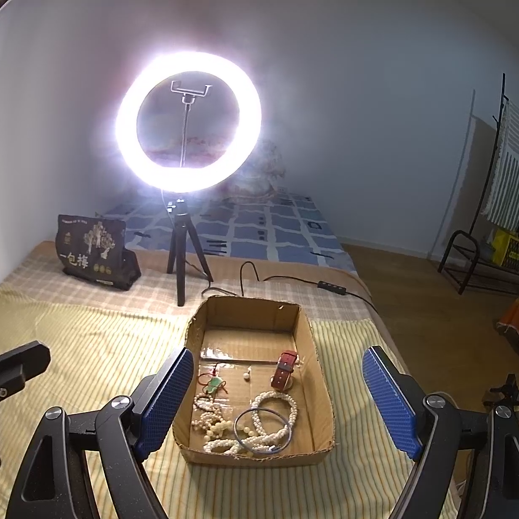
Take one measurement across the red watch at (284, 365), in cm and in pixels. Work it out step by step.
True span: about 5.7 cm
Endpoints: (277, 391), (289, 350)
Span in the image = sqrt((289 - 277)^2 + (391 - 350)^2) = 43 px
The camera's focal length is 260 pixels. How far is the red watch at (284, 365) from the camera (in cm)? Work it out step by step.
Distance from the camera = focal length * true span / span in the image = 260 * 5.7 / 43 = 34.5 cm
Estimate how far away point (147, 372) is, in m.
0.33
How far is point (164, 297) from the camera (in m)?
0.50
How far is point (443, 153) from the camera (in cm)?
149.8
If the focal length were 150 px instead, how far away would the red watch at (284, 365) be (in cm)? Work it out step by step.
Distance from the camera = focal length * true span / span in the image = 150 * 5.7 / 43 = 19.9 cm
